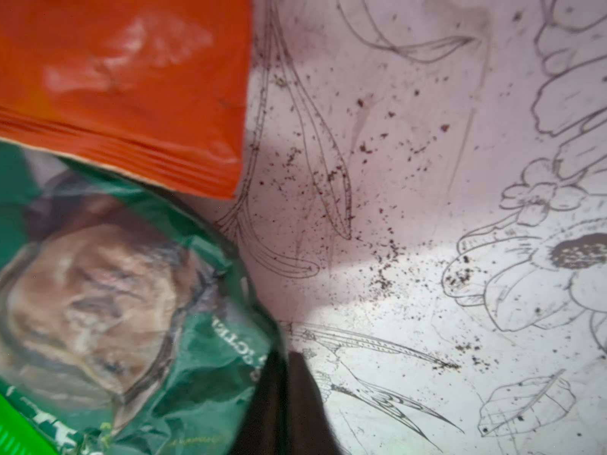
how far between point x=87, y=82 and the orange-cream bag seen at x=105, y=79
5 millimeters
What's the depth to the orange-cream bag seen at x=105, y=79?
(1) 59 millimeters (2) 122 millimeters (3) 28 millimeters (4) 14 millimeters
(1) 59 millimeters
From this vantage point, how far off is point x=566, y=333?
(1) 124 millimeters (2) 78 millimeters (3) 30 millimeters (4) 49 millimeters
(1) 124 millimeters
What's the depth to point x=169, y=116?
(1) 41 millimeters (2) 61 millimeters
(2) 61 millimeters
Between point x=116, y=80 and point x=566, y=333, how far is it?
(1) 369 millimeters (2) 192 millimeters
(2) 192 millimeters
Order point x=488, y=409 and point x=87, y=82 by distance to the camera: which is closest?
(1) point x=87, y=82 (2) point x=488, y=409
(1) point x=87, y=82
